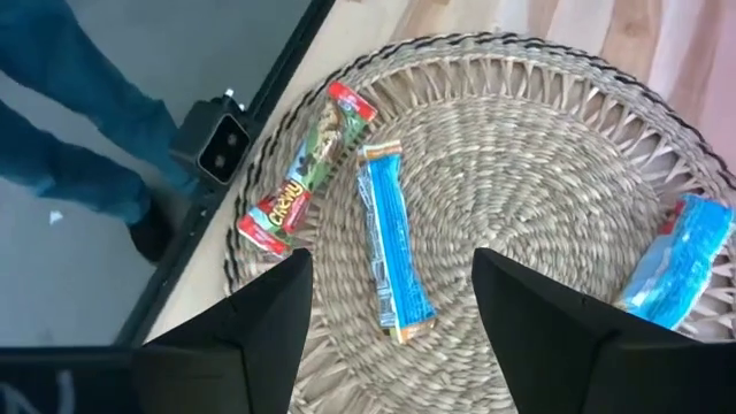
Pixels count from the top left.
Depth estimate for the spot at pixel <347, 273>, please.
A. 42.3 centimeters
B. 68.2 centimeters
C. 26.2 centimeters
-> C
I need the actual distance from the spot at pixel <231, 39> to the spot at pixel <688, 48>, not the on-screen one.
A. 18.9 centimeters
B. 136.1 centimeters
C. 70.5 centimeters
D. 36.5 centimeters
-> B
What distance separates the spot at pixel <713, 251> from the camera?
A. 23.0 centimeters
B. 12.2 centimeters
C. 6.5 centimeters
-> A
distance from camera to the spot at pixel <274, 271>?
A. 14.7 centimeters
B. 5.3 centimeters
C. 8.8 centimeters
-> C
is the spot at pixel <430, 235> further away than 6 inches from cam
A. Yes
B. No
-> A
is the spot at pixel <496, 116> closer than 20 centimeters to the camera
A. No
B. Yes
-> A
